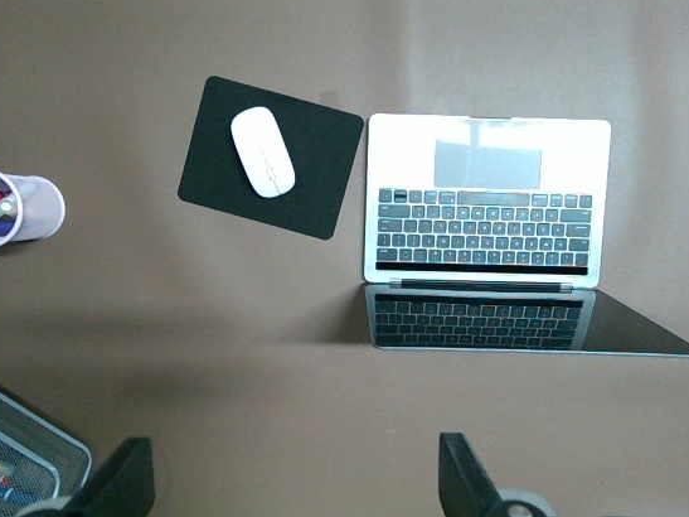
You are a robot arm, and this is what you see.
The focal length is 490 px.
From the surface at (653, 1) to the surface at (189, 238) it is 0.649 m.
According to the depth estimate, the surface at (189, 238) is 0.627 m from the camera.
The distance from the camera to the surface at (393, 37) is 0.609 m.
